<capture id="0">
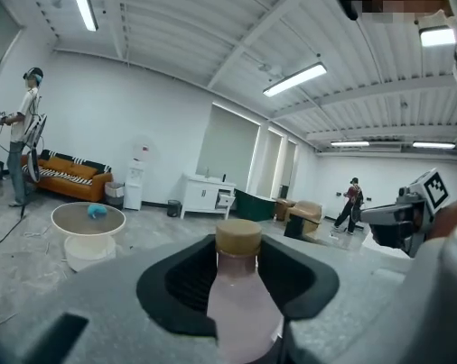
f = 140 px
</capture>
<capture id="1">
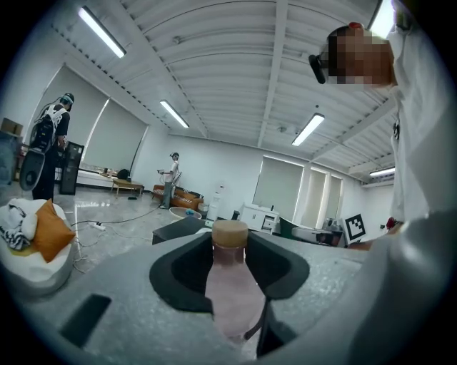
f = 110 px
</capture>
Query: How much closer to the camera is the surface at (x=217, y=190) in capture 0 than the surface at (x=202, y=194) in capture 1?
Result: 105 cm
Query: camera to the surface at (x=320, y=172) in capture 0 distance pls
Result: 504 cm
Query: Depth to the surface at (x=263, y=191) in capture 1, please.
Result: 355 cm
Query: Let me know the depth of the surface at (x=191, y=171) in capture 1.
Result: 396 cm
